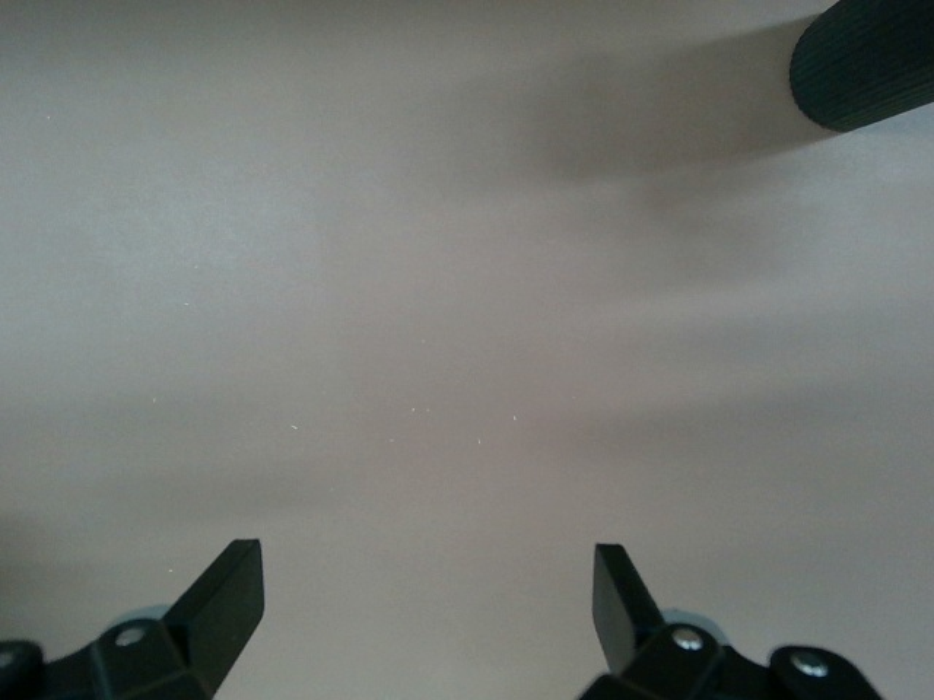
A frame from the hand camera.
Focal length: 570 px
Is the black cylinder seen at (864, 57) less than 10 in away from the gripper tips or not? no
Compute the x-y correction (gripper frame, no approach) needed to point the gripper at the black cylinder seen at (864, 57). right by 10.6 in, up by 8.9 in
